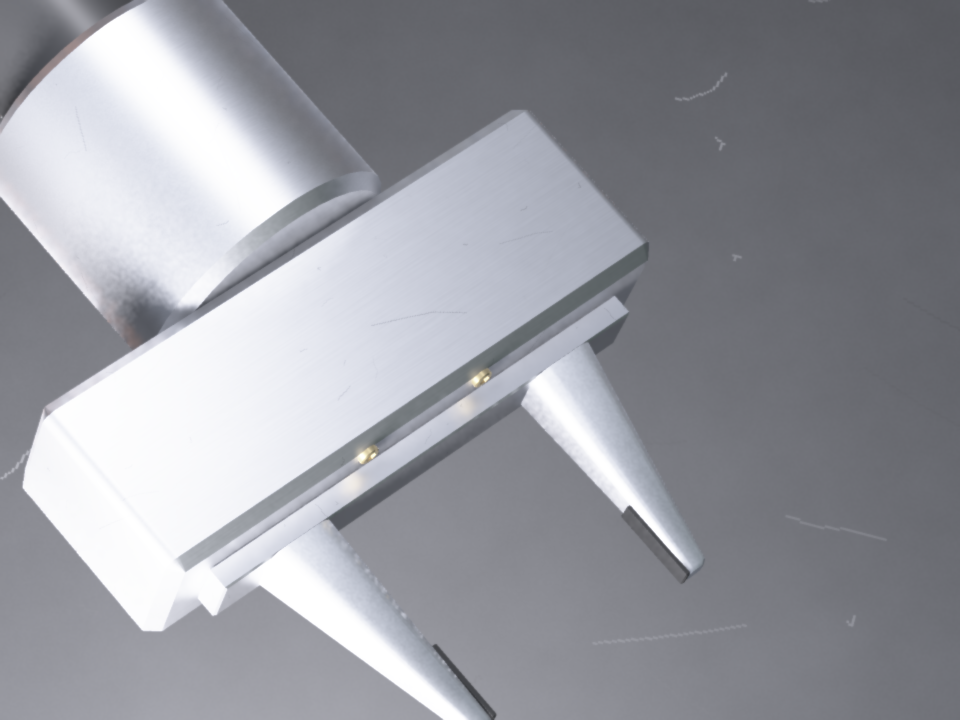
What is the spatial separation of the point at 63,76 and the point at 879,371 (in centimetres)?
35.9

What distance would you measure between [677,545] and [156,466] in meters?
0.12

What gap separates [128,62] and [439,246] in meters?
0.08

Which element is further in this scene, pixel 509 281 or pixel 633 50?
pixel 633 50

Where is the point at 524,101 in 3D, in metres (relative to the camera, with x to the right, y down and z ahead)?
(0.013, -0.078, 1.217)

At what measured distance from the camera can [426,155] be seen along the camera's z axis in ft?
3.96

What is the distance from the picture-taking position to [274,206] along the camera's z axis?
2.883 ft

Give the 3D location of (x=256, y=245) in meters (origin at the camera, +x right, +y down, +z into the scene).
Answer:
(-0.049, -0.025, 0.878)

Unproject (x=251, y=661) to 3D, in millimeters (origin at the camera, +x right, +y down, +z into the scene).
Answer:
(-64, 85, 1127)

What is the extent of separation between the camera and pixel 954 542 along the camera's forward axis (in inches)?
45.17

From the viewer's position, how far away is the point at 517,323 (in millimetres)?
898

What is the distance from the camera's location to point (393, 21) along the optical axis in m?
1.23

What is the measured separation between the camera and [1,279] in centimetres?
118.5

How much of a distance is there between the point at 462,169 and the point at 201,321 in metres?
0.08

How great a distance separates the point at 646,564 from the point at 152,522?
1.030 feet

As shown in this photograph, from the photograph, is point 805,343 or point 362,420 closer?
point 362,420

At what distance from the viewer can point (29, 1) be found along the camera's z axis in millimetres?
906

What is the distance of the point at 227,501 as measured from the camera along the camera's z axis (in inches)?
33.81

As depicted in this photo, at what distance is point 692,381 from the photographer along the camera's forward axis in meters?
1.17

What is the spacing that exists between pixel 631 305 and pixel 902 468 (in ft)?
0.31
